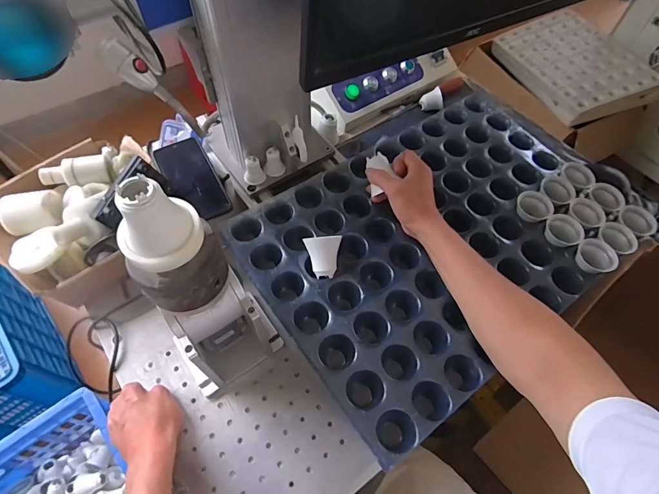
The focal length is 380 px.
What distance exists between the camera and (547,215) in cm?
58.6

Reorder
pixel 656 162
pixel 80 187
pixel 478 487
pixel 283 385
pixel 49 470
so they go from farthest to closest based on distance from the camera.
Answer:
pixel 656 162
pixel 478 487
pixel 49 470
pixel 80 187
pixel 283 385

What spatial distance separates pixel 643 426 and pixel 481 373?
172mm

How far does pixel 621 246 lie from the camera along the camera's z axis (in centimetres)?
56.7

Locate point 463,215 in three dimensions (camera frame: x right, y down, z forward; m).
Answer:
(0.206, -0.049, 0.591)

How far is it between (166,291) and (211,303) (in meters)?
0.072

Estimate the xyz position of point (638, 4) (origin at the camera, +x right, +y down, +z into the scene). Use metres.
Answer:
(1.307, -1.025, 1.623)

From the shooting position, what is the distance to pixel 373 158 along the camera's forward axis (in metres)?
0.554

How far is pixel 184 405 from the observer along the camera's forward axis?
0.486 meters

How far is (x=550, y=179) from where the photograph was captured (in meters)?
0.613

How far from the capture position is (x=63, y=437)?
934 mm

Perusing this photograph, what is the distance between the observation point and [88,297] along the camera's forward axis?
0.540 m

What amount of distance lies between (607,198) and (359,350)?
1.594 ft

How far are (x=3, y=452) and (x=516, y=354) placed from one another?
3.438 ft

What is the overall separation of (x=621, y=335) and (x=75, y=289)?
1.224 meters

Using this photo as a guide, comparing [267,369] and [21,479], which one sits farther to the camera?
[21,479]

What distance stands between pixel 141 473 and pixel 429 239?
417 millimetres

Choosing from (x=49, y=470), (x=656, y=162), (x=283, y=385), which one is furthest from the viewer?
(x=656, y=162)

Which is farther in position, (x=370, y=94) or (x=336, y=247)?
(x=370, y=94)

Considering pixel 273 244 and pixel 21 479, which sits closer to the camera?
pixel 273 244

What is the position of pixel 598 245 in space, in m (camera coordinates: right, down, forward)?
(0.389, -0.002, 0.555)

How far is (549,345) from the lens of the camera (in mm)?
410

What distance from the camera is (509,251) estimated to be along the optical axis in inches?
21.80
